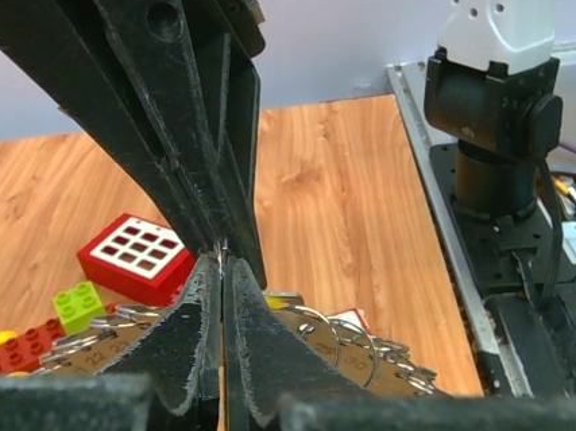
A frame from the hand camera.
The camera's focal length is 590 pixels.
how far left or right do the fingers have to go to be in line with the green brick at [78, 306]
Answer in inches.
left by 4.4 in
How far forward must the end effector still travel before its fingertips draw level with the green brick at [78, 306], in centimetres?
13.0 cm
